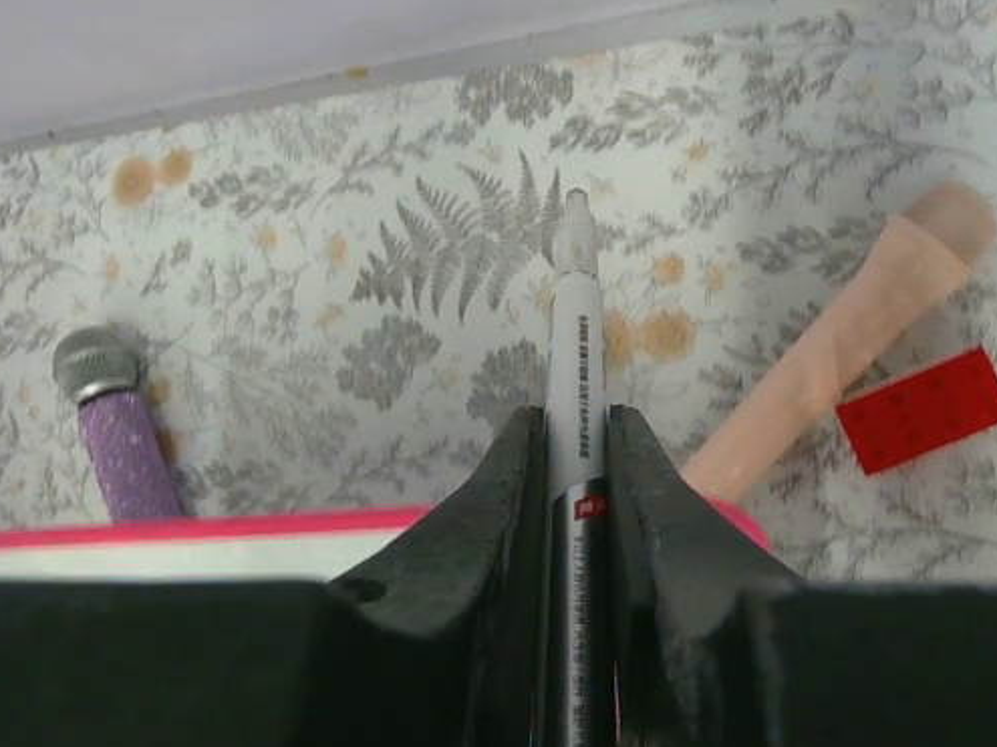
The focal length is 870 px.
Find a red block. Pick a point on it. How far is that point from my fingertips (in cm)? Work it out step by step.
Where the fingertips would meet: pixel (577, 423), depth ≈ 14.9 cm
Red block: pixel (939, 405), depth ≈ 34.8 cm
Forward = object depth − fingertip depth = 34.8 − 14.9 = 19.9 cm
Right of the fingertips ≈ 14.4 cm
Down from the fingertips ≈ 1.8 cm
Straight-line distance = √(forward² + right² + down²) = √(19.9² + 14.4² + 1.8²) = 24.6 cm
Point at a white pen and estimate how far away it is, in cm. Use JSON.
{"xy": [577, 679], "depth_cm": 9.9}
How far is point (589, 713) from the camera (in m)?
0.095
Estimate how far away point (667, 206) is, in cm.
50.3
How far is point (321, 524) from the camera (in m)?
0.288
